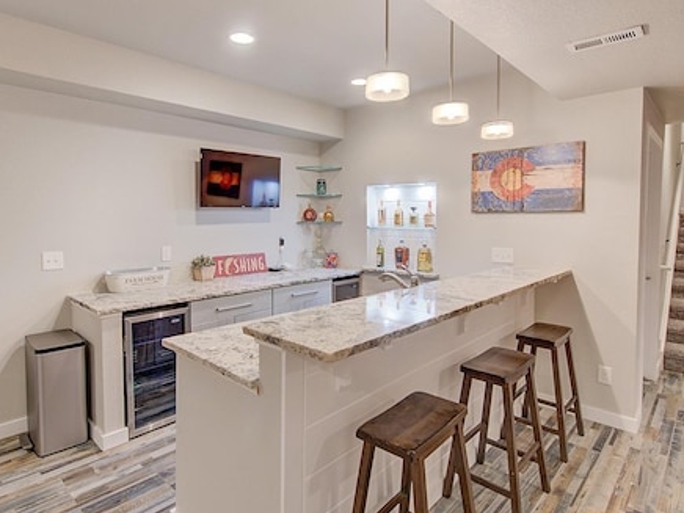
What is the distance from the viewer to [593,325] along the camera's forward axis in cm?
332

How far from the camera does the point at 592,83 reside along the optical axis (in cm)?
297

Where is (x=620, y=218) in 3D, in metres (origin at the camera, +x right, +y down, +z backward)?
(1.87, -0.25, -3.15)

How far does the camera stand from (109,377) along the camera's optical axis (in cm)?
271

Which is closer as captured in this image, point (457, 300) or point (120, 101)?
point (457, 300)

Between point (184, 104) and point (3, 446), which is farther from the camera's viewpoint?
point (184, 104)

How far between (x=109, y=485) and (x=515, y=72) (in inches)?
155

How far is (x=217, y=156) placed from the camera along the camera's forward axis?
3.85m

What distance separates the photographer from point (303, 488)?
1518 mm

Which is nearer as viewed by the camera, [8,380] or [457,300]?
[457,300]

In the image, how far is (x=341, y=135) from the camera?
4707 mm

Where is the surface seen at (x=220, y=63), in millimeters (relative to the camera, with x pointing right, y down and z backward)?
(-913, -1430, -3312)

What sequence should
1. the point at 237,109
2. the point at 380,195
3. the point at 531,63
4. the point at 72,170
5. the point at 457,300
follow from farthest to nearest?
1. the point at 380,195
2. the point at 237,109
3. the point at 72,170
4. the point at 531,63
5. the point at 457,300

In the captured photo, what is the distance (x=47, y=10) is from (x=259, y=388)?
2460 millimetres

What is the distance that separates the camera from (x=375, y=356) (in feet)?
5.99

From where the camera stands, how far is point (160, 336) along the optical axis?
3010mm

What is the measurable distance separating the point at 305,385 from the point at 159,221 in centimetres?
258

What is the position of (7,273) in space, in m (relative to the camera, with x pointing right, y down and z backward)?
(-2.18, 0.11, -2.76)

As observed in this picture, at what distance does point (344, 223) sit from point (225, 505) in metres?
3.40

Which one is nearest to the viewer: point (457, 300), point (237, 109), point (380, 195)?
point (457, 300)

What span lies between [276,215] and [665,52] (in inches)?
126

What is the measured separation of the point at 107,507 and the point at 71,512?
17 centimetres

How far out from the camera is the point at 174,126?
363 centimetres
